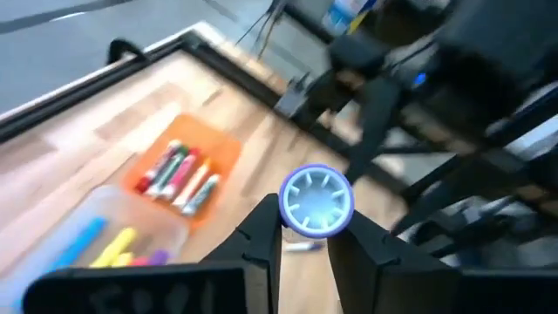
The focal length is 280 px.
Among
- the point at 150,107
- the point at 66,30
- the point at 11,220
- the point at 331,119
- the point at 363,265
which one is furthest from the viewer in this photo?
the point at 66,30

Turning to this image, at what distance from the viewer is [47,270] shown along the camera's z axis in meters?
0.326

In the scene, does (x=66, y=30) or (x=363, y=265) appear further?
(x=66, y=30)

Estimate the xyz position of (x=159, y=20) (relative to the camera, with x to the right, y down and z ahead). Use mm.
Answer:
(-980, -1124, 2260)

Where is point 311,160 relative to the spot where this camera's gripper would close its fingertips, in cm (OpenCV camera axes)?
(6.4, -1.6, 58.5)

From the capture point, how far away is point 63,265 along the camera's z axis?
330 mm

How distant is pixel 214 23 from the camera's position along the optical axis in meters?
2.633

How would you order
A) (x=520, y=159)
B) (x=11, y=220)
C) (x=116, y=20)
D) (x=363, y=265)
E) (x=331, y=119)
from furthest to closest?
(x=116, y=20) → (x=331, y=119) → (x=11, y=220) → (x=520, y=159) → (x=363, y=265)

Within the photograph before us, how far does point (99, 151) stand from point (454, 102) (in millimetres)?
481

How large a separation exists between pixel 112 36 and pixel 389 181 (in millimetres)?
2035

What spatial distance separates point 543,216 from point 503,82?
10.2 centimetres

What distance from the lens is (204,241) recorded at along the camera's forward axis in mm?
443

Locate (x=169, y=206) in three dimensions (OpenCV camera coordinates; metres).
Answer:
(-0.175, 0.073, 0.441)

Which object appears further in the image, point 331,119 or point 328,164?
point 331,119

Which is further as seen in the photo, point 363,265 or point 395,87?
point 395,87

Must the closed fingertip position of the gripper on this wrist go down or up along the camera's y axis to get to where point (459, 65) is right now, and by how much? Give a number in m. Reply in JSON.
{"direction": "up", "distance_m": 0.072}

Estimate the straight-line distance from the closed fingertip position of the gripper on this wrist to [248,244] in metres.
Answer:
0.046

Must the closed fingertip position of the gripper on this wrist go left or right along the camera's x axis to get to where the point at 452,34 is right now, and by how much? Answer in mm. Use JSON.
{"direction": "right", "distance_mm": 78}

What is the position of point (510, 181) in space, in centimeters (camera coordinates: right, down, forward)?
(13.2, 1.3, 16.0)

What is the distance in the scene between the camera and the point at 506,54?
13.1 cm

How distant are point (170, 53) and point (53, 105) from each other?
306 millimetres

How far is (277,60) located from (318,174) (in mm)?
2842

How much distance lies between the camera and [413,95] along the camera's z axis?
0.608 ft

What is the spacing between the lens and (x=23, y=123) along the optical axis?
15.75 inches

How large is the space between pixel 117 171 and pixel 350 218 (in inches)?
17.96

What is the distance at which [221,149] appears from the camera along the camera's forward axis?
0.526 m

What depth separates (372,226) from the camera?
0.079 m
